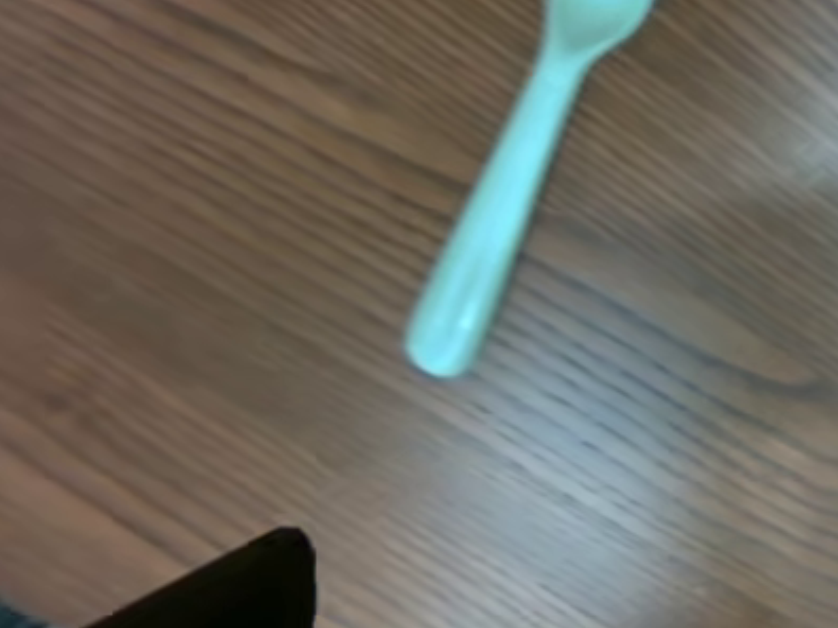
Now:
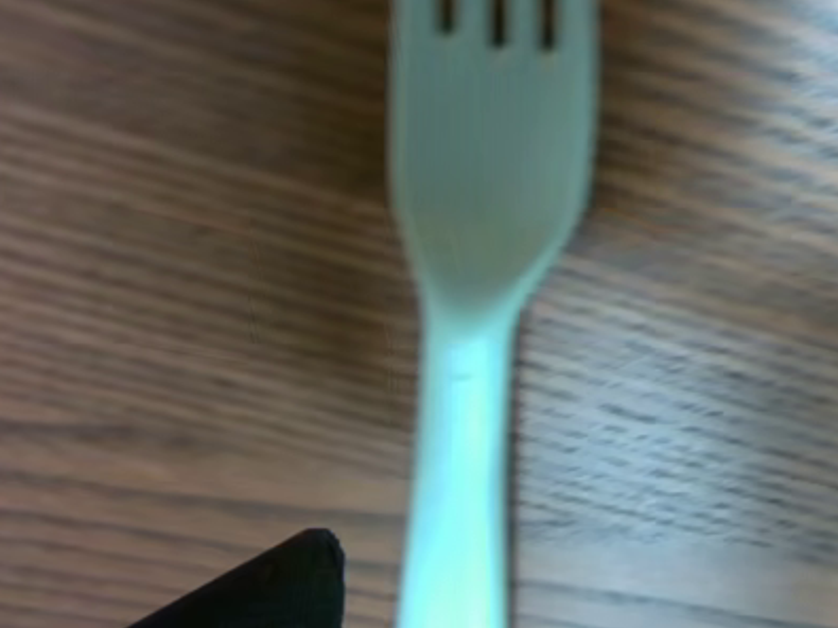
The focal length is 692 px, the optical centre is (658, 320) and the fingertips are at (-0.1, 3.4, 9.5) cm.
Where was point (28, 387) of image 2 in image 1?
[298, 37]
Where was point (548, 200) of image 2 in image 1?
[625, 6]
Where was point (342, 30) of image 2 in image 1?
out of view
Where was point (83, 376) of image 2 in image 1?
[331, 39]
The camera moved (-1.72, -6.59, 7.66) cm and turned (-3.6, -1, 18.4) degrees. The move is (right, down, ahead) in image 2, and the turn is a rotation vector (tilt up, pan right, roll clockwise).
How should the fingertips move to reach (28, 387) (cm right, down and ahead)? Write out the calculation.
Match in image 1: (298, 37)
Lens distortion: small
Without the rotation = (298, 37) rotated by (3.6, 1, -18.4) degrees = (227, 118)
Parallax in y = 118 - 387 = -269 px
Pixels from centre = 118 - 320 = -202 px
Depth = (focal length * move down - pixels from centre * move ahead) / parallax = (692 * (-6.59) - (-202) * 7.66) / (-269) = (-4560.28 - (-1547.32)) / (-269) = -3012.96 / (-269) = 11.2 cm
Right of the camera = (x - centre x) * depth / focal length = (28 - 658) * 11.2 / 692 = -10.2 cm
Down from the camera = (y - centre y) * depth / focal length = (387 - 320) * 11.2 / 692 = 1.1 cm
From the fingertips = (right, down, depth) - fingertips = (-10.2, 1.1, 11.2) - (-0.1, 3.4, 9.5) = (-10.1, -2.3, 1.7) cm
Between the fingers? no
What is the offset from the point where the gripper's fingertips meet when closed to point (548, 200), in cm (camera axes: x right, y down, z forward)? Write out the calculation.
Match in image 1: (625, 6)
Lens distortion: small
Without the rotation = (625, 6) rotated by (3.6, 1, -18.4) degrees = (529, -21)
Parallax in y = -21 - 200 = -221 px
Pixels from centre = -21 - 320 = -341 px
Depth = (focal length * move down - pixels from centre * move ahead) / parallax = (692 * (-6.59) - (-341) * 7.66) / (-221) = (-4560.28 - (-2612.06)) / (-221) = -1948.22 / (-221) = 8.8 cm
Right of the camera = (x - centre x) * depth / focal length = (548 - 658) * 8.8 / 692 = -1.4 cm
Down from the camera = (y - centre y) * depth / focal length = (200 - 320) * 8.8 / 692 = -1.5 cm
From the fingertips = (right, down, depth) - fingertips = (-1.4, -1.5, 8.8) - (-0.1, 3.4, 9.5) = (-1.3, -4.9, -0.7) cm
Between the fingers? no
